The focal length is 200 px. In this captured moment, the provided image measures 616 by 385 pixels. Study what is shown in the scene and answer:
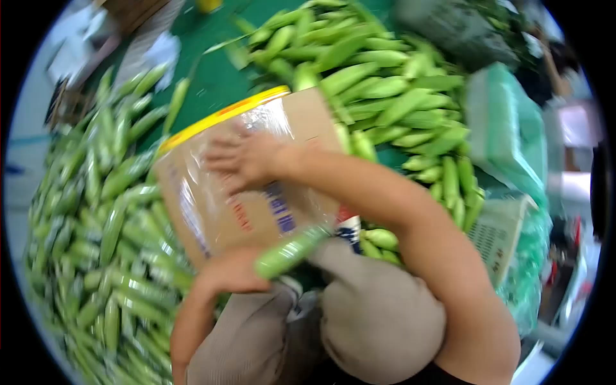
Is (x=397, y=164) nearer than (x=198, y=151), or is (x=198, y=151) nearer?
(x=198, y=151)

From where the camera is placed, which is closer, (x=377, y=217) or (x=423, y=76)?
(x=377, y=217)

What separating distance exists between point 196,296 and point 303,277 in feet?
1.35

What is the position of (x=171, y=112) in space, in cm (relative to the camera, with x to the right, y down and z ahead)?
(-46.5, -27.7, 52.8)

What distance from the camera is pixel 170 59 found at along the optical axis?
489mm

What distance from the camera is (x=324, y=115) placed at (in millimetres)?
395

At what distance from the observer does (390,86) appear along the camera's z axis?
49.3 cm

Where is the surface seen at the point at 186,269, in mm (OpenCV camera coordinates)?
(-323, 208, 437)

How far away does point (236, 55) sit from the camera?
54.0 centimetres

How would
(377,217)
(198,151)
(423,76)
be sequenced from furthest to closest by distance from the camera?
1. (423,76)
2. (198,151)
3. (377,217)

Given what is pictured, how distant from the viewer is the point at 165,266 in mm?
421

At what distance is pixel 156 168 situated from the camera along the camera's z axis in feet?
1.35

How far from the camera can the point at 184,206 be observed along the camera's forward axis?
1.218ft

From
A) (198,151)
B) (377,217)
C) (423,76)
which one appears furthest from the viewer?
(423,76)

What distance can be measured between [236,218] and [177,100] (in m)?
0.50

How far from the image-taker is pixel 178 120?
53.5cm

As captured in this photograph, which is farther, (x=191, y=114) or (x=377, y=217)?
(x=191, y=114)

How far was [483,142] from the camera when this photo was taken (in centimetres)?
50.7

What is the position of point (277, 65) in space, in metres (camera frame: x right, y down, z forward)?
(-0.087, -0.398, 0.520)

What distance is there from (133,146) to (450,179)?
1171 mm

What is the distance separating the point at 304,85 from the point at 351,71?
0.14m

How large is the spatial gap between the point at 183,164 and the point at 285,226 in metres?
0.27

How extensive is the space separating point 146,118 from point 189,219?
0.48 meters
